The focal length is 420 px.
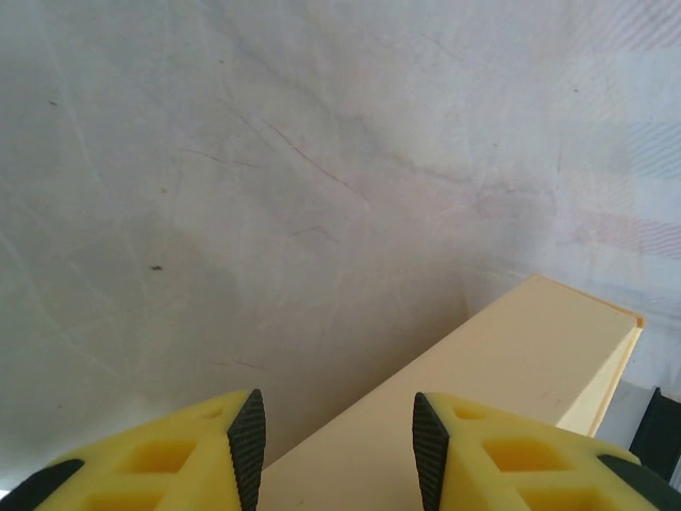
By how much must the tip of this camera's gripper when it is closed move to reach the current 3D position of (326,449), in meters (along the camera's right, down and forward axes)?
(-0.003, 0.013, 0.011)

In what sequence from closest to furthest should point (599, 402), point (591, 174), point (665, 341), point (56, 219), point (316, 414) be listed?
point (56, 219), point (316, 414), point (599, 402), point (591, 174), point (665, 341)

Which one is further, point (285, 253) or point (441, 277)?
point (441, 277)

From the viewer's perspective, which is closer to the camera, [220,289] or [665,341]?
[220,289]

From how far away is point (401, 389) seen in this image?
122 millimetres

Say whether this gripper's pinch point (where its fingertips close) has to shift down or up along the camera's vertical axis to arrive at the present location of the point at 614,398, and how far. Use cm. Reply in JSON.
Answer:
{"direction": "down", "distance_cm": 10.2}

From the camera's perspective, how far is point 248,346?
11.0 cm

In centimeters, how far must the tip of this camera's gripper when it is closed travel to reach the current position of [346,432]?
1.8

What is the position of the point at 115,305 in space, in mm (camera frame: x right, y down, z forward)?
(-45, 10, 86)

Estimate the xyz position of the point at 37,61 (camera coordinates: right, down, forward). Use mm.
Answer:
(-49, -32, 68)

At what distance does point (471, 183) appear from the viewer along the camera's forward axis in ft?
0.517

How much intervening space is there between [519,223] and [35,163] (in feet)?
0.589

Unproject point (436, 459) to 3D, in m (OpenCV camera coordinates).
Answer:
(0.018, 0.036, 0.074)

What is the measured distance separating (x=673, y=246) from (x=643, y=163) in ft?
0.572

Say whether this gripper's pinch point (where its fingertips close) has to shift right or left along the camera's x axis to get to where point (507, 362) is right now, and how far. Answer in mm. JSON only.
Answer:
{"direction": "right", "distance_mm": 55}

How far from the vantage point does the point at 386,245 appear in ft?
0.442

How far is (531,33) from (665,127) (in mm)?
210

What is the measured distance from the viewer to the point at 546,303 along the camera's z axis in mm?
166

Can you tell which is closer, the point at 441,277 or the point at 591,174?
the point at 441,277

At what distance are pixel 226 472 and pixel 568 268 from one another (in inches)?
9.28

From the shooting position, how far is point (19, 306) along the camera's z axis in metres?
0.075

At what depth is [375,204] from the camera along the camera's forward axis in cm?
12.7

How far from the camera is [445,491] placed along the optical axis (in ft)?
0.229

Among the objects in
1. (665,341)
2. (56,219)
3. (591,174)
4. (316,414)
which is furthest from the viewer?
(665,341)

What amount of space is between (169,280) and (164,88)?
1.56 inches

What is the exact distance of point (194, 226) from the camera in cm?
9.2

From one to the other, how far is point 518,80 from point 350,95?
88mm
